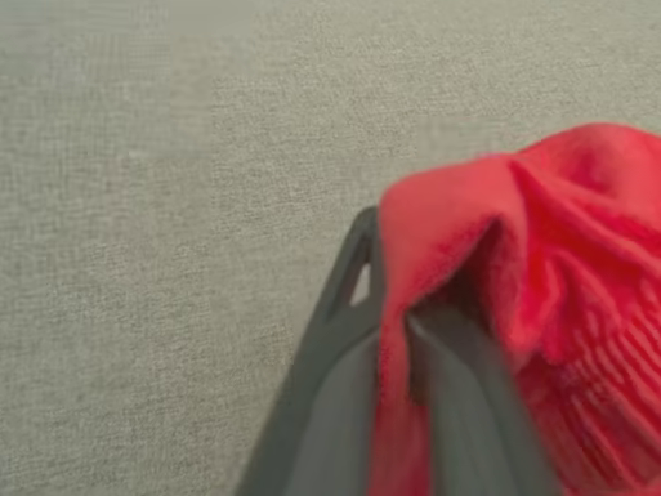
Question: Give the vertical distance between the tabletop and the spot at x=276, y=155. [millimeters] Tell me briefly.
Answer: The spot at x=276, y=155 is 0mm above the tabletop.

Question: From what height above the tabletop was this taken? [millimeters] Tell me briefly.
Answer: The camera is 197mm above the tabletop.

